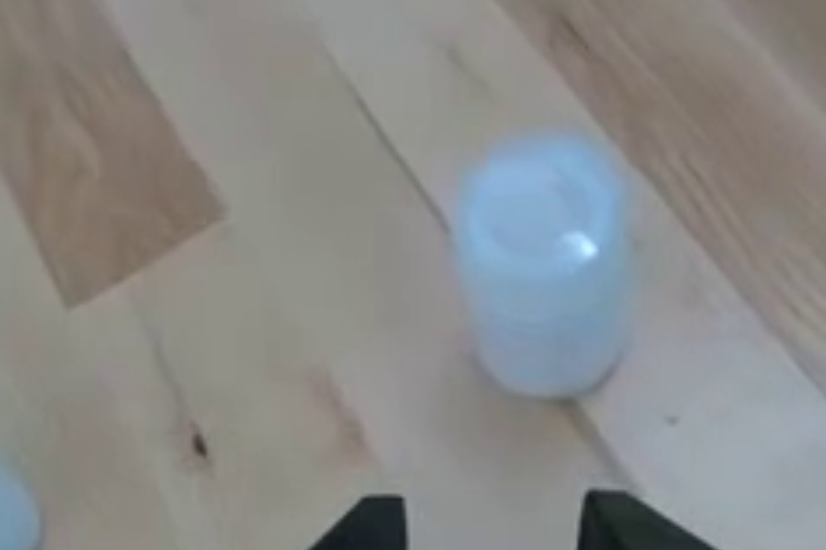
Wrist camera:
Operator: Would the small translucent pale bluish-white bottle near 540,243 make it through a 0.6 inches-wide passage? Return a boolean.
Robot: False
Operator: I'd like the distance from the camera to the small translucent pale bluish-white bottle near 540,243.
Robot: The depth is 8.0 inches.
